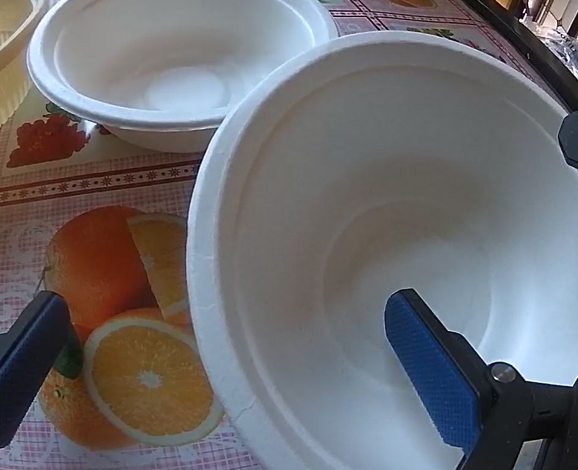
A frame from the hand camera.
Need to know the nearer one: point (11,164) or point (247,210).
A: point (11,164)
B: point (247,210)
B
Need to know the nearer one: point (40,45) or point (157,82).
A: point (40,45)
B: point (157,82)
A
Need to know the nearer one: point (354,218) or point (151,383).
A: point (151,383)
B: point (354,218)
A
